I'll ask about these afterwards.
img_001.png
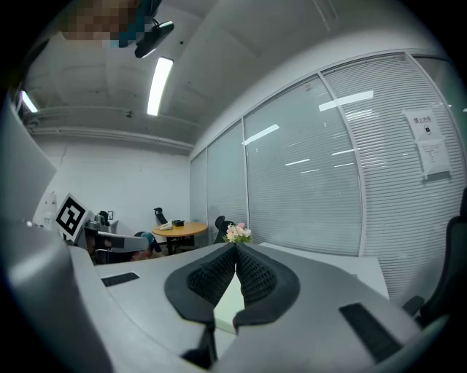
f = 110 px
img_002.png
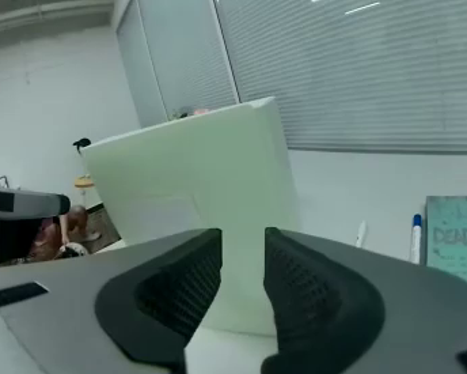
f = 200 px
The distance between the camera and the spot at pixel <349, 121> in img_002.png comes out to 0.73 m.
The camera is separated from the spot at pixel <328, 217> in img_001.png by 0.70 m.
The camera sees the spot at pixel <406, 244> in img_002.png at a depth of 0.34 m.
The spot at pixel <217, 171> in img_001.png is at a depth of 1.96 m.
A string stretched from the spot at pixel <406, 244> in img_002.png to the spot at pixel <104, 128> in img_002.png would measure 3.34 m.
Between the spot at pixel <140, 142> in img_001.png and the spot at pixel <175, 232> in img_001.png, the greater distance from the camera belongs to the spot at pixel <140, 142> in img_001.png.
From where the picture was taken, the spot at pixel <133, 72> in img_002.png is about 2.23 m away.
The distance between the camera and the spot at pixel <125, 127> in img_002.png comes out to 2.80 m.
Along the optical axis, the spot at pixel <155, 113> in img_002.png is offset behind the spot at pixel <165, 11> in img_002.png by 1.00 m.
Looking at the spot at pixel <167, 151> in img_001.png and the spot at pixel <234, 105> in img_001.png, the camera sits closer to the spot at pixel <234, 105> in img_001.png.
